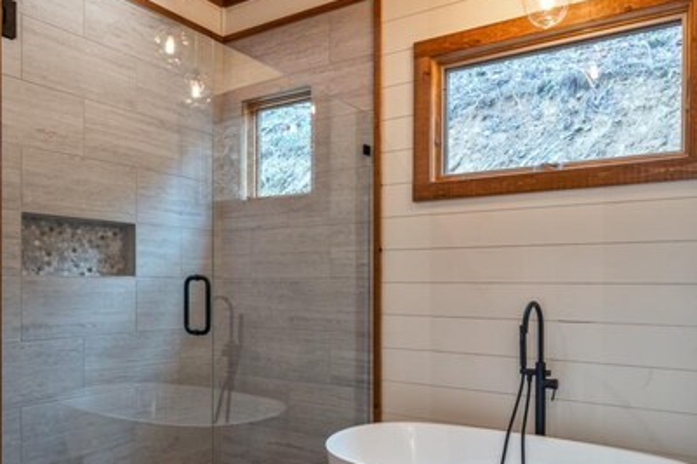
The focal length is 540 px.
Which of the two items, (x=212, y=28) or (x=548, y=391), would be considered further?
(x=212, y=28)

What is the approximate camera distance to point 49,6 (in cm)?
265

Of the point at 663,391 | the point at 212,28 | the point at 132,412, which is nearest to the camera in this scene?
the point at 663,391

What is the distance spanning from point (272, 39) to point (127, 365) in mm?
2065

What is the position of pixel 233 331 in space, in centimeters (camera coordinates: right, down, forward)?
(-62, 54, 294)

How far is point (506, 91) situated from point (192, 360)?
2175 millimetres

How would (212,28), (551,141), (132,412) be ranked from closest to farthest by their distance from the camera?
1. (551,141)
2. (132,412)
3. (212,28)

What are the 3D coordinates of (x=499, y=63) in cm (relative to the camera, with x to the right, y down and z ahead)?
(73, -80, 263)

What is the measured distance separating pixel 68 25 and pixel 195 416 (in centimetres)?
207

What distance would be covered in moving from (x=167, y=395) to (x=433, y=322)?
1553mm

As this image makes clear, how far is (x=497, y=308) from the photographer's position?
2.47 m

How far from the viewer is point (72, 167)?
2719 mm

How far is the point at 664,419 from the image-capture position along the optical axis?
2.05 metres

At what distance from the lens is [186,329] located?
309 centimetres

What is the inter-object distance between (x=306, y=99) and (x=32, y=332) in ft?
6.02

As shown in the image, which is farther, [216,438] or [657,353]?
[216,438]

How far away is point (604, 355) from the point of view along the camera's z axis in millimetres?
2201

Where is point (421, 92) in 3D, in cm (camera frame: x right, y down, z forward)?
(37, -69, 275)

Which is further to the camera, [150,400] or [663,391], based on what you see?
[150,400]

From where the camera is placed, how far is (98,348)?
110 inches

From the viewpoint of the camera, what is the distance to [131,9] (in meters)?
3.04

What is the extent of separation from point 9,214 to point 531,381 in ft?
7.84

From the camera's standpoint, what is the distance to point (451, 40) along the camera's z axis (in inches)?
106
